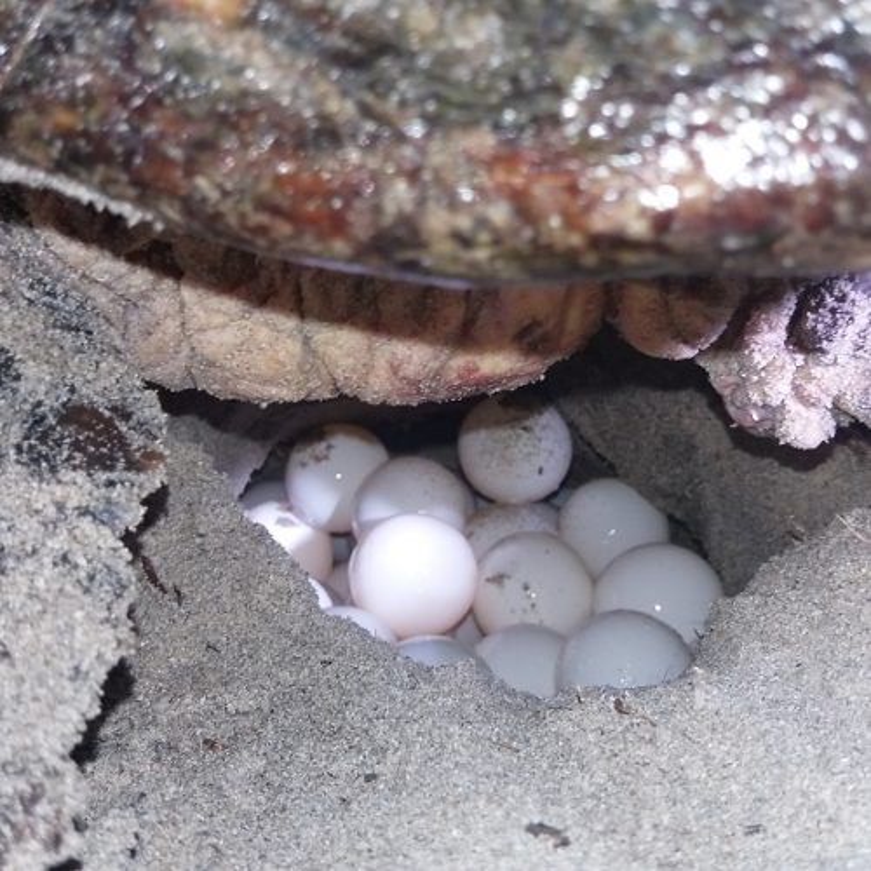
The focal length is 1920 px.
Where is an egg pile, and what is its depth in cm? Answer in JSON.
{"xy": [492, 553], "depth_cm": 66.9}
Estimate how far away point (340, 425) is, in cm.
70.2
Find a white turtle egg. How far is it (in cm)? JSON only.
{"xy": [622, 652], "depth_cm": 59.7}
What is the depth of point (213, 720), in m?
0.511
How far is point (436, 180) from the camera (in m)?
0.410
